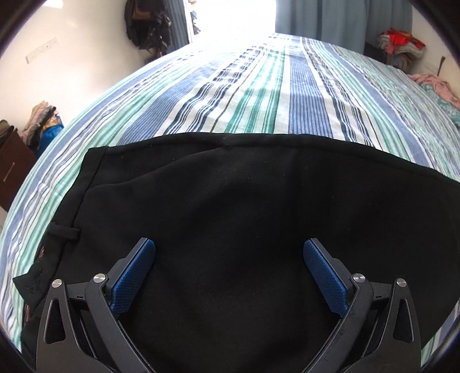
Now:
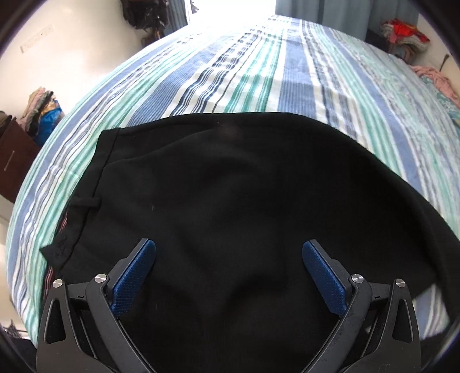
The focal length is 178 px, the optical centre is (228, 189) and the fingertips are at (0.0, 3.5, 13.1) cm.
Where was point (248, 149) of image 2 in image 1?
[256, 168]
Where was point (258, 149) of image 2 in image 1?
[268, 168]
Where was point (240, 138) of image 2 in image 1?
[246, 155]
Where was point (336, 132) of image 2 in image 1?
[356, 148]
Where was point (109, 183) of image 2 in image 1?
[89, 209]
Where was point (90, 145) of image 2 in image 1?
[78, 163]
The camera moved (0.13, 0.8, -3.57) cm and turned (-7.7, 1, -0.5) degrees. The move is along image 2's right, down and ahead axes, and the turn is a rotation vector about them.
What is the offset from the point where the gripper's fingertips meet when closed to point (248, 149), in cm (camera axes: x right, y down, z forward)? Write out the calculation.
Match in image 1: (256, 168)
Lens distortion: small
Without the rotation = (256, 168) rotated by (7.7, -1, 0.5) degrees = (254, 144)
Parallax in x = 254 − 248 = 6 px, too small to triangulate
Depth by eye ≈ 15.5 cm
Right of the camera = (x − centre x) × depth ÷ focal length = (248 − 228) × 15.5 ÷ 178 = 1.7 cm
Down from the camera = (y − centre y) × depth ÷ focal length = (149 − 189) × 15.5 ÷ 178 = -3.5 cm
From the fingertips = (right, down, depth) − fingertips = (1.7, -3.5, 15.5) − (0.0, 3.5, 13.1) = (1.7, -7.0, 2.4) cm
Between the fingers? no
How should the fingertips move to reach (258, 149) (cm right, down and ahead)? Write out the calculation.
Match in image 1: (268, 168)
Lens distortion: small
Without the rotation = (268, 168) rotated by (7.7, -1, 0.5) degrees = (266, 144)
Parallax in x = 266 − 258 = 8 px, too small to triangulate
Depth by eye ≈ 15.4 cm
Right of the camera ≈ 2.7 cm
Down from the camera ≈ -3.6 cm
From the fingertips = (right, down, depth) − fingertips = (2.7, -3.6, 15.4) − (0.0, 3.5, 13.1) = (2.7, -7.1, 2.3) cm
Between the fingers? no
